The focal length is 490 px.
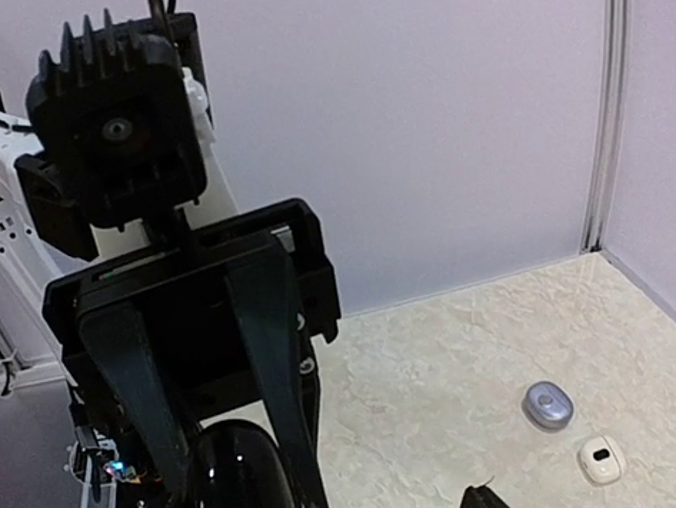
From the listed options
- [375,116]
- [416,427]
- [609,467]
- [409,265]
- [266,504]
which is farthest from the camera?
[409,265]

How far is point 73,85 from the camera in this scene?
87 mm

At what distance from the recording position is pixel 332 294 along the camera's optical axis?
0.18 metres

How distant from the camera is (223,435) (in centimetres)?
9.4

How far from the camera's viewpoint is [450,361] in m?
0.61

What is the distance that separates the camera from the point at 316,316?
0.18 m

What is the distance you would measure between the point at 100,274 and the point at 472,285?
659 mm

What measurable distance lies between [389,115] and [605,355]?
43.0 centimetres

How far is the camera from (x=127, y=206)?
0.12 m

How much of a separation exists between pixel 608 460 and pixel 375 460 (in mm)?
252

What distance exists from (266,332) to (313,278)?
0.147ft

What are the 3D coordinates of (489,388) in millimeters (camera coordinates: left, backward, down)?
(-185, -560, 162)

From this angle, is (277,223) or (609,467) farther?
(609,467)

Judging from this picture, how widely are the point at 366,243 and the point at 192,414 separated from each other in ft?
1.81

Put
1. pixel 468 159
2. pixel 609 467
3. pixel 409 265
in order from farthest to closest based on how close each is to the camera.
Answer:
pixel 409 265
pixel 468 159
pixel 609 467

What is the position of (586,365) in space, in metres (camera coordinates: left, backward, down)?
(-0.324, -0.567, 0.142)

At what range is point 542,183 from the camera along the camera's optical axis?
0.74 m

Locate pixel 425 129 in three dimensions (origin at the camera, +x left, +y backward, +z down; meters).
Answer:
(-0.119, -0.642, -0.169)

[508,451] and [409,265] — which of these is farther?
[409,265]

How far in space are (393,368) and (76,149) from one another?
55.4 centimetres

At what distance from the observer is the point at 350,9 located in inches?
21.17

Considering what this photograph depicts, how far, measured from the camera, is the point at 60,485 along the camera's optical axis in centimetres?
47.3

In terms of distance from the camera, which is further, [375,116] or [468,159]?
[468,159]
